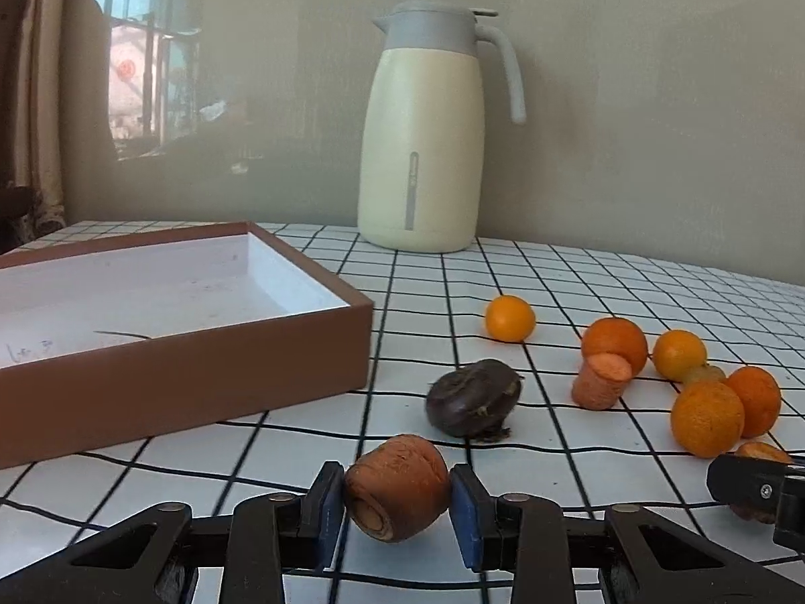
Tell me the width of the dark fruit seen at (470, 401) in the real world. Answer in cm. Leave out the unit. 4
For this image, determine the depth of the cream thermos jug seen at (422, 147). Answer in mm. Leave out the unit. 466
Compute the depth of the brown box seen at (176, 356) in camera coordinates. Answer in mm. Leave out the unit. 195
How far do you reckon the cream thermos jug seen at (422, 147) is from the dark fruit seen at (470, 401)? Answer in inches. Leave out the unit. 13
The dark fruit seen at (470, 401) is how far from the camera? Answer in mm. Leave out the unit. 208
